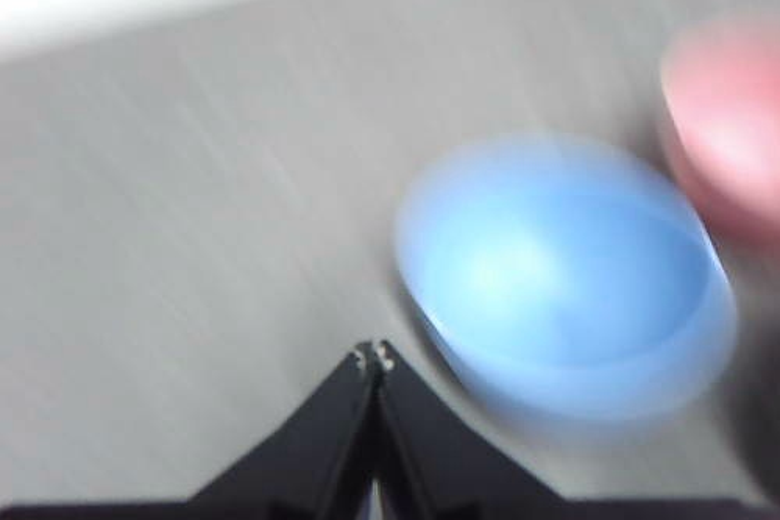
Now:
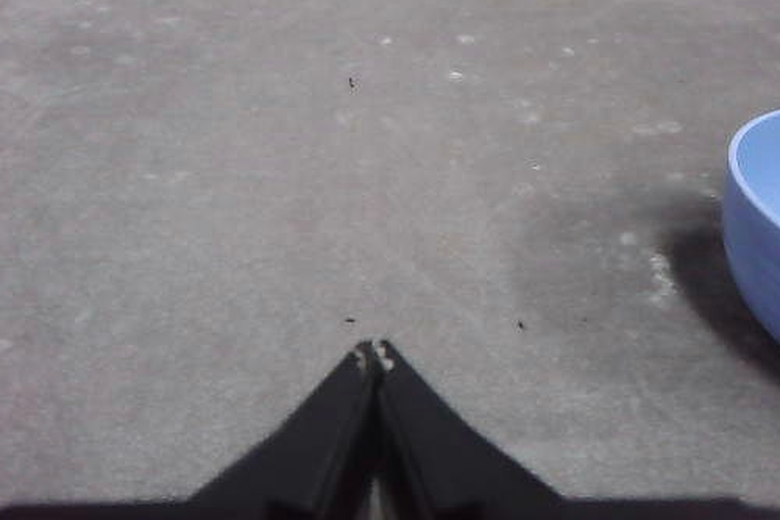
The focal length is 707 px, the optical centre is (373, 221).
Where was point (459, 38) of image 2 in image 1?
[205, 91]
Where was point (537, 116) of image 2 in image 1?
[287, 176]
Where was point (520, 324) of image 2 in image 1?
hidden
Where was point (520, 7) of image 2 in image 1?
[256, 34]
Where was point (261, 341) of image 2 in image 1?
hidden
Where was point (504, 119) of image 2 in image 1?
[259, 187]
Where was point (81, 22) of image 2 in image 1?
out of view
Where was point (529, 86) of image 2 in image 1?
[276, 139]
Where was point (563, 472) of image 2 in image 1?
out of view
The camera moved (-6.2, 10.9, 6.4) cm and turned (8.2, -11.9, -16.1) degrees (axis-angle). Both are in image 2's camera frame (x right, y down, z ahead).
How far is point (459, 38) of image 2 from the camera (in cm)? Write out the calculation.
In image 1: (205, 91)
Lens distortion: small
With the camera's turn undone = (205, 91) rotated by (-8.2, 11.9, 16.1) degrees = (382, 175)
Shift in y = 175 - 38 = 137 px
Pixels from centre = 175 - 221 = -46 px
Depth = (focal length × move down - pixels from centre × move ahead) / shift = (707 × 10.9 - (-46) × 6.4) / 137 = (7706.3 - (-294.4)) / 137 = 8000.7 / 137 = 58.4 cm
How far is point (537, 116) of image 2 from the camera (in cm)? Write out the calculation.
In image 1: (287, 176)
Lens distortion: small
With the camera's turn undone = (287, 176) rotated by (-8.2, 11.9, 16.1) degrees = (434, 275)
Shift in y = 275 - 116 = 159 px
Pixels from centre = 275 - 221 = 54 px
Depth = (focal length × move down - pixels from centre × move ahead) / shift = (707 × 10.9 - 54 × 6.4) / 159 = (7706.3 - 345.6) / 159 = 7360.7 / 159 = 46.3 cm
